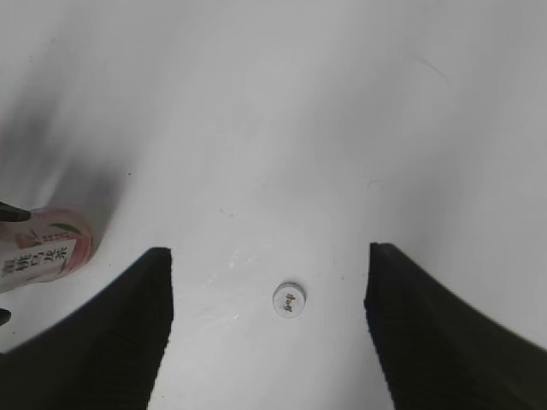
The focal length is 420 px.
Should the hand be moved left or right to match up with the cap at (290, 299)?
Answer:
Should be right.
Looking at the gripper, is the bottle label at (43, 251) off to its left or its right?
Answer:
Left, as far as I can tell.
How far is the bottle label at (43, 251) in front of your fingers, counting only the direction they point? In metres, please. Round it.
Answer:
Close to 0.18 m.
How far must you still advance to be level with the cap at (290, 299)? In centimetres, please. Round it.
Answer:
It's 21 cm.
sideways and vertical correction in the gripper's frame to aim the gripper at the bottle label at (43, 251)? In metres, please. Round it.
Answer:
Go 0.17 m to the left and 0.10 m down.
